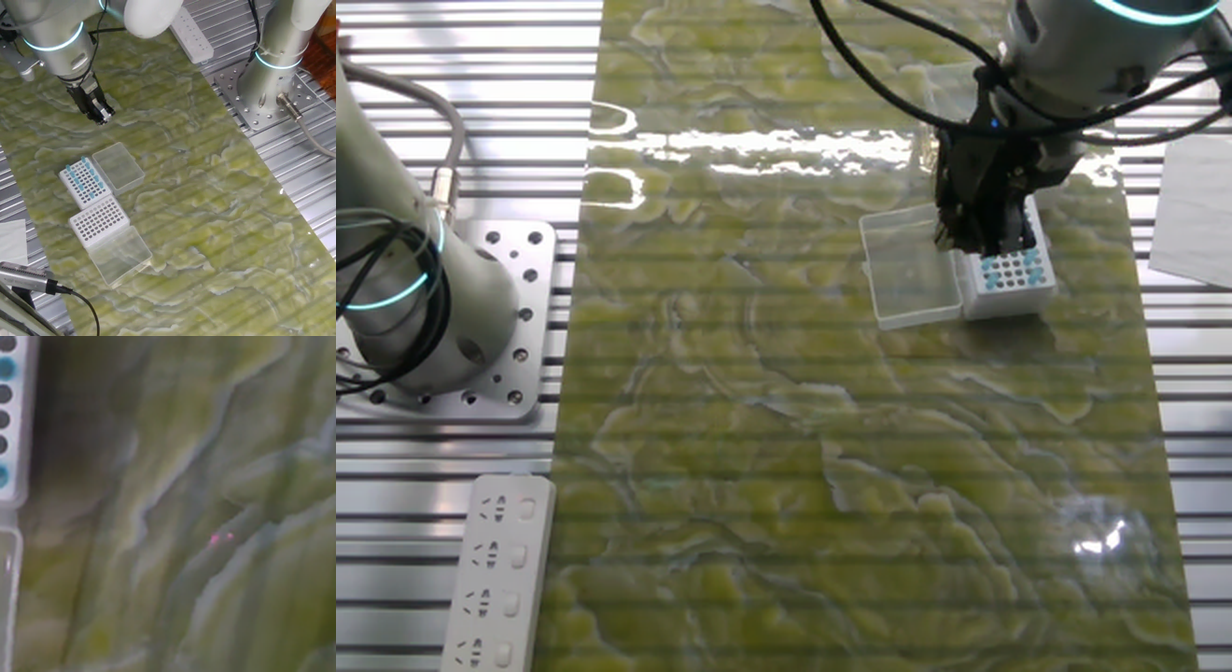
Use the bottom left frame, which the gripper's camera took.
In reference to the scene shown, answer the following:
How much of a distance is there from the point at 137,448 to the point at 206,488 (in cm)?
3.8

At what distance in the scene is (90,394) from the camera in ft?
1.316

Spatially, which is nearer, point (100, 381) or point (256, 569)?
point (100, 381)

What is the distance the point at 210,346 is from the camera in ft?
1.339

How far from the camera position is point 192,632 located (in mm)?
429

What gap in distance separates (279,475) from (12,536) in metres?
0.129

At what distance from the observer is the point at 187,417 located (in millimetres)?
411

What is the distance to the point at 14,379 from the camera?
0.335 m

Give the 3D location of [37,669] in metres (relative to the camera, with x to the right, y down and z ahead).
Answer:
(-0.063, 0.080, 0.418)

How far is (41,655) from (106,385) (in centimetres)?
13.4

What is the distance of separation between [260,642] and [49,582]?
0.106 meters

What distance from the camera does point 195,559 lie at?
0.423 meters

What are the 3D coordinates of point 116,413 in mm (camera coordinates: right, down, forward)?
(-24, -42, 405)

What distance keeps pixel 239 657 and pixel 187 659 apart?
25mm

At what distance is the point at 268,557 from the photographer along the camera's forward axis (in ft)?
1.410

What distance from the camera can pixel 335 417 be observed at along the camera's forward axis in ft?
1.393

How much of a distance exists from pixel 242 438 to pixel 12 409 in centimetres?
12.6

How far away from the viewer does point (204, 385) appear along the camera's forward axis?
1.346 ft

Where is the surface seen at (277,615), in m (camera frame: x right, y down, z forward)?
(0.051, 0.053, 0.436)

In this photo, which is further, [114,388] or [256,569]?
[256,569]
